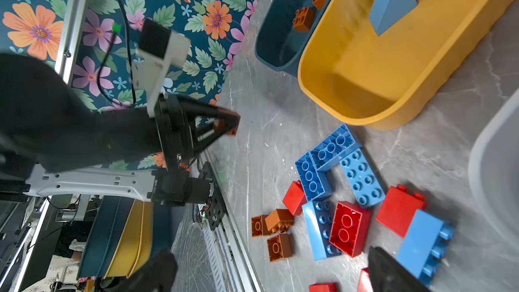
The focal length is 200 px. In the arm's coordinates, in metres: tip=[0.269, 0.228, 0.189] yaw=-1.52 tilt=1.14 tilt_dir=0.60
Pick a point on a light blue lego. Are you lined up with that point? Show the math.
Light blue lego: at (423, 250)
Going straight down, the gripper lands at: (396, 251)
Gap right in the picture ~ 0.030 m
Gap up in the picture ~ 0.002 m
Picture right, in the arm's axes = (cos(yaw), sin(yaw)) = (cos(-1.52), sin(-1.52)) = (0.051, -0.999)
Picture up, in the arm's axes = (-sin(yaw), cos(yaw)) = (0.999, 0.051)
Move = gap right * picture right + gap up * picture up = 0.030 * (0.051, -0.999) + 0.002 * (0.999, 0.051) = (0.004, -0.030) m
Target = tip + move = (0.269, 0.228) + (0.004, -0.030) = (0.273, 0.198) m
Length of the move = sqrt(0.004**2 + (-0.030)**2) = 0.030 m
Lined up (within 0.02 m)? 0.030 >= 0.02, so no
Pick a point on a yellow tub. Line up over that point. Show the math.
Yellow tub: at (372, 78)
Going straight down, the gripper lands at: (396, 251)
Gap right in the picture ~ 0.021 m, after correcting for the viewing angle (in raw pixels, the point is left of the landing spot)
Gap up in the picture ~ 0.192 m
Picture right, in the arm's axes = (cos(yaw), sin(yaw)) = (cos(-1.52), sin(-1.52)) = (0.051, -0.999)
Picture up, in the arm's axes = (-sin(yaw), cos(yaw)) = (0.999, 0.051)
Move = gap right * picture right + gap up * picture up = 0.021 * (0.051, -0.999) + 0.192 * (0.999, 0.051) = (0.193, -0.011) m
Target = tip + move = (0.269, 0.228) + (0.193, -0.011) = (0.462, 0.217) m
Length of the move = sqrt(0.193**2 + (-0.011)**2) = 0.193 m
Lined up already (within 0.02 m)? 0.193 >= 0.02, so no
